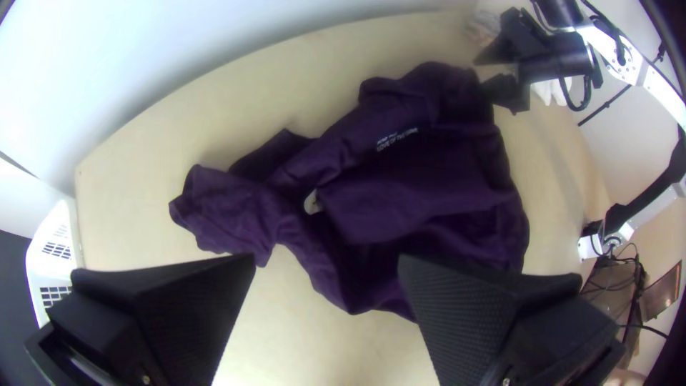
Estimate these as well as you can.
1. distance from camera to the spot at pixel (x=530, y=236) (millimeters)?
I'd say 314 mm.
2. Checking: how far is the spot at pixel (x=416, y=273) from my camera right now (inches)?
About 3.6 in.
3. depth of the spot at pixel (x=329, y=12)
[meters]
It's roughly 0.559 m from the lens.
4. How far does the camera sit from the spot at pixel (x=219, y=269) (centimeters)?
About 7.6 cm.
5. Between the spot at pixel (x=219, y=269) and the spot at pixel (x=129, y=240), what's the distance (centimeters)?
I get 35.9 cm.
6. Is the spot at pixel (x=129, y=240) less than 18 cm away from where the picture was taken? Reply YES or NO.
NO.
